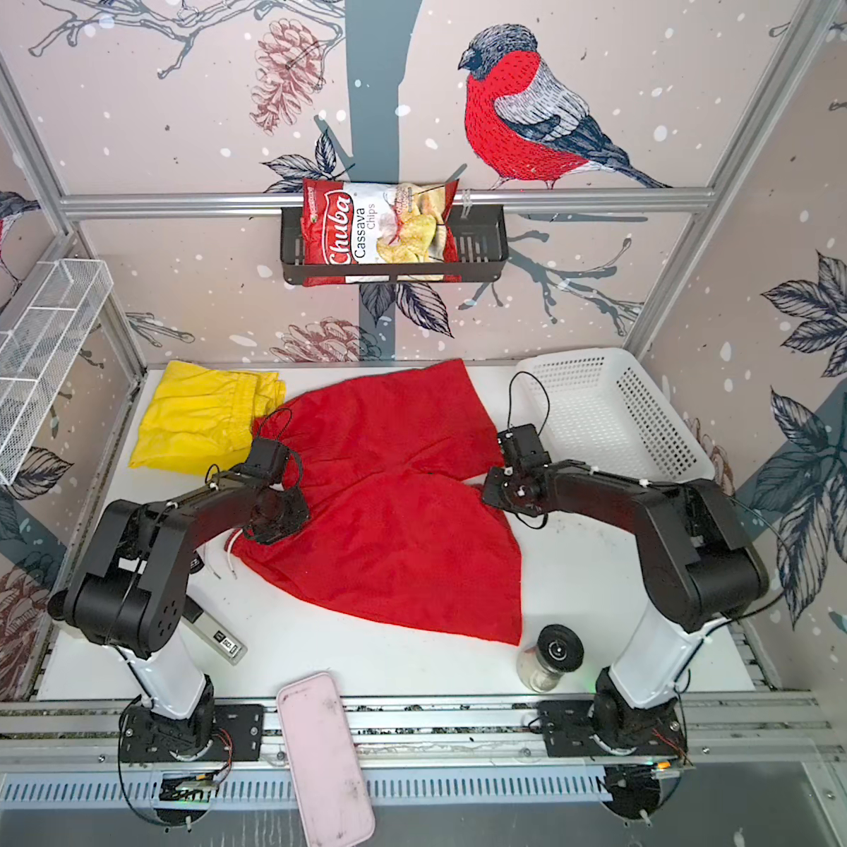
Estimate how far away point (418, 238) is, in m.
0.91
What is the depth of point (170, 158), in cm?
92.0
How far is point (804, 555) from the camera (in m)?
0.78
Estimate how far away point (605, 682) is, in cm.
67.5
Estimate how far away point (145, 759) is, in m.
0.72
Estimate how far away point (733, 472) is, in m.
0.94
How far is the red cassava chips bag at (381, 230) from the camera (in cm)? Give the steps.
Physical size ≈ 17.0 cm
Edge pixels: (380, 180), (382, 281)
Apparent size = √((382 - 380)² + (281 - 180)²) = 101 px
Focal length ≈ 510 px
Depth = focal length · physical size / apparent size = 510 · 17.0 / 101 = 85.8 cm
